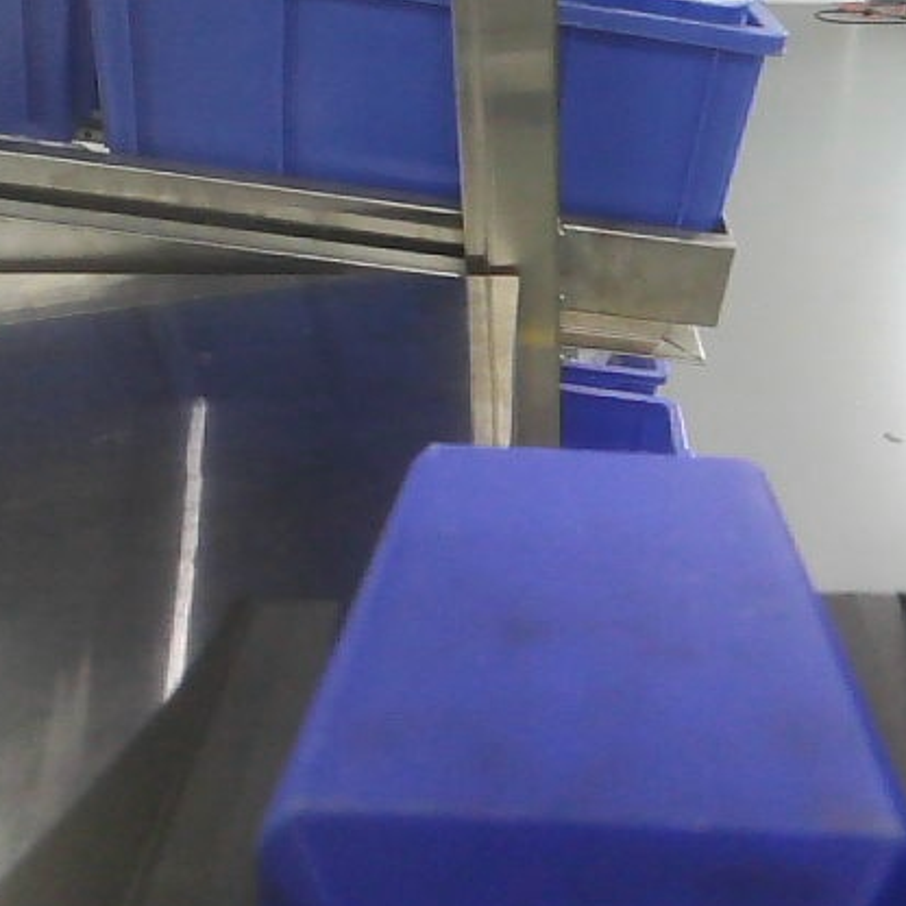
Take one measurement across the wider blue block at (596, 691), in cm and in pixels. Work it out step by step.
Physical span ≈ 4.0 cm
Opposite edges: (321, 691), (856, 691)
Span in pixels = 856 - 321 = 535 px
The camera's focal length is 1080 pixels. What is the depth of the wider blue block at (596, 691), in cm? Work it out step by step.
Distance from the camera = focal length × physical span / span in pixels = 1080 × 4.0 / 535 = 8.1 cm
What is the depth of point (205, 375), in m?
0.60
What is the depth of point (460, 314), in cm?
66.5
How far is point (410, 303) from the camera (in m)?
0.68
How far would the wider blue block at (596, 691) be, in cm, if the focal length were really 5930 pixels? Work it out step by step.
Distance from the camera = focal length × physical span / span in pixels = 5930 × 4.0 / 535 = 44.3 cm
